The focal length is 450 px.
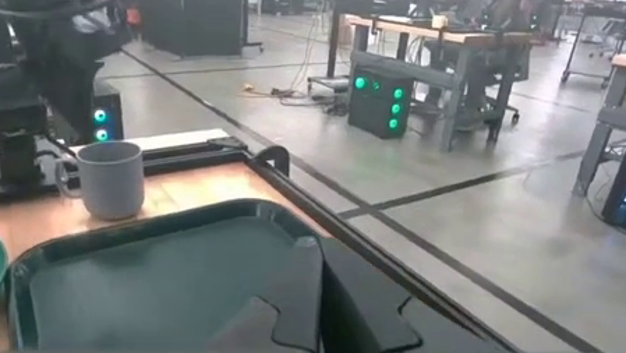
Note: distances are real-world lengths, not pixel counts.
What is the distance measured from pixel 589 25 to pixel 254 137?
13.389 ft

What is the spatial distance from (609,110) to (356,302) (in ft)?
11.021

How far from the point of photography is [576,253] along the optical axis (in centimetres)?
238.7

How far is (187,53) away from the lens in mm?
5353

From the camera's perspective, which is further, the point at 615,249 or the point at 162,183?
the point at 615,249

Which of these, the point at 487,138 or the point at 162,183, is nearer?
the point at 162,183

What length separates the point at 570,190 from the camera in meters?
3.097

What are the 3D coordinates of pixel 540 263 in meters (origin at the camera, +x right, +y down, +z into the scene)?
(1.104, 0.424, 2.269)

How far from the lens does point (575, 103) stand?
5.107 m

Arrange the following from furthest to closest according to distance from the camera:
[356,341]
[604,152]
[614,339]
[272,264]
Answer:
1. [604,152]
2. [614,339]
3. [272,264]
4. [356,341]

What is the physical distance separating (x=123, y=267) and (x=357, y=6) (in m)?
3.793

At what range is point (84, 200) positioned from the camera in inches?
23.62

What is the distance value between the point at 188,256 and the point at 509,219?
2.474 meters

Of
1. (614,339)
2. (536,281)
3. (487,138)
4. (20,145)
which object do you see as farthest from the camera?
(487,138)

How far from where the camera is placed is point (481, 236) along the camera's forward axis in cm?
244.4

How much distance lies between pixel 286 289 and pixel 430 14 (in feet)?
12.489

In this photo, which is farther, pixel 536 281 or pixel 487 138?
pixel 487 138

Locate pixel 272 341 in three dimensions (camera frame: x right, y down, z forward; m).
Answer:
(-0.006, 0.022, 0.059)

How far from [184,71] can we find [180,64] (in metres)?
0.245

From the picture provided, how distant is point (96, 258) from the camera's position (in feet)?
1.675

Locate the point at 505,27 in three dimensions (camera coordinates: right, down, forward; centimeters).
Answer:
(142.4, -111.3, 348.1)

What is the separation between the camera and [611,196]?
9.226 ft

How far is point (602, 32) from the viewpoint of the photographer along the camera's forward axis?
4.778 m
